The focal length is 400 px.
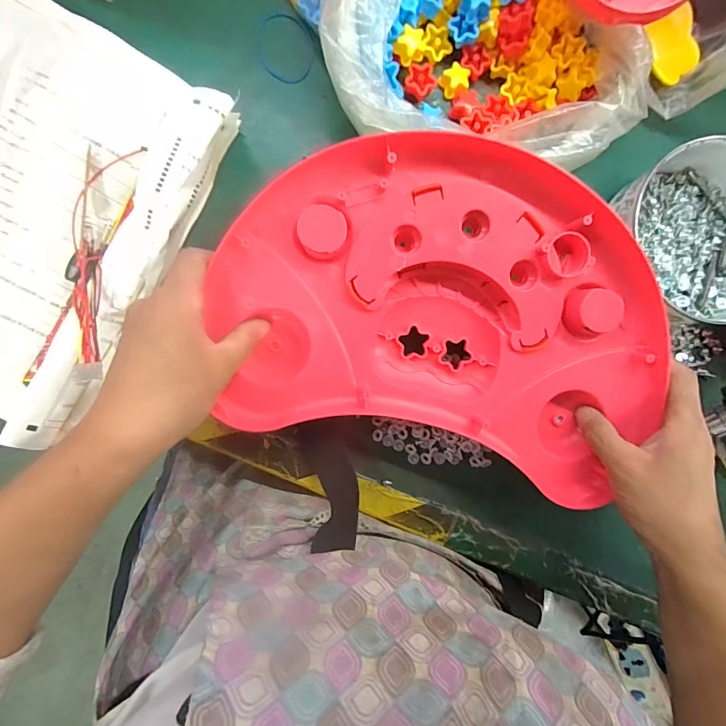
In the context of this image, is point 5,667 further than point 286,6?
No

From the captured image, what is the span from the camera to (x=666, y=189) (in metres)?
0.348

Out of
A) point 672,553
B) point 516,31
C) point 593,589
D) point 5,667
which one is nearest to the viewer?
point 5,667

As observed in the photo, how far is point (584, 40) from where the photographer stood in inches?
12.78

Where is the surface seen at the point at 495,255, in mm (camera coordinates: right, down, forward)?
(96, -78, 292)

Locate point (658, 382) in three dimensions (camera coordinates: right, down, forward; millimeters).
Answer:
(220, 15, 297)

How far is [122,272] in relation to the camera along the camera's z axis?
287mm

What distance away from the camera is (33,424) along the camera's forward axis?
0.894 ft

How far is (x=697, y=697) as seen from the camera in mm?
262

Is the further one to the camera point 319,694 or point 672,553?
point 672,553

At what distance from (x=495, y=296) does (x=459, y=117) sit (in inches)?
6.21

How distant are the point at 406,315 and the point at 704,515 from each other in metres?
0.233

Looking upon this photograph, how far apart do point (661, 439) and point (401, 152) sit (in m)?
0.268

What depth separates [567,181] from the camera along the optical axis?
0.279m

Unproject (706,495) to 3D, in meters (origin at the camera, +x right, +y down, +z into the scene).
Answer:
(0.222, 0.085, 0.259)

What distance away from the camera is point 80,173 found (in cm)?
29.3

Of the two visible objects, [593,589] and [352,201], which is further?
[593,589]

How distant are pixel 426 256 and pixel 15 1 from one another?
36.1 centimetres

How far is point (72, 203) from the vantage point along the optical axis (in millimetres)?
292

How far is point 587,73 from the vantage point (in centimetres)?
33.0

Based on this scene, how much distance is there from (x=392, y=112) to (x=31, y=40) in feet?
0.898

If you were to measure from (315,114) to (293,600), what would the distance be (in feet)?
1.193

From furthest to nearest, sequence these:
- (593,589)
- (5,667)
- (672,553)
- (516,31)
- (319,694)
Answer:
1. (593,589)
2. (516,31)
3. (672,553)
4. (5,667)
5. (319,694)
